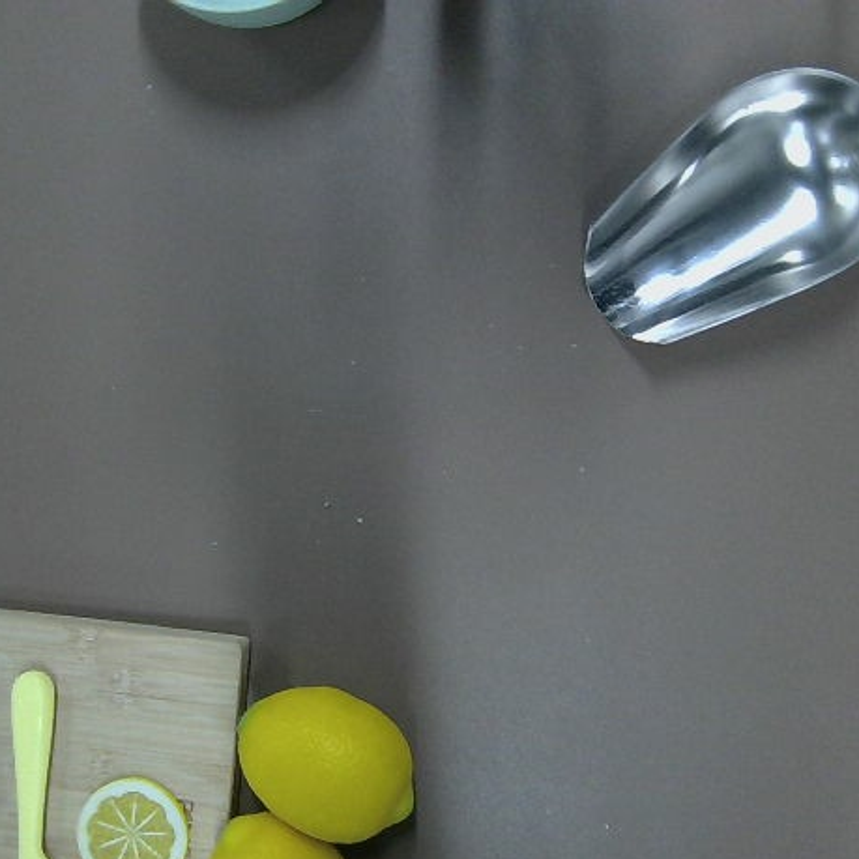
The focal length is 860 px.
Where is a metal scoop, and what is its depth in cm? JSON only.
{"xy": [777, 191], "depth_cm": 41.0}
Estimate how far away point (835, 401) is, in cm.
43.2
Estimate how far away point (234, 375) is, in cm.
46.7
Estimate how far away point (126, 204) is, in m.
0.476
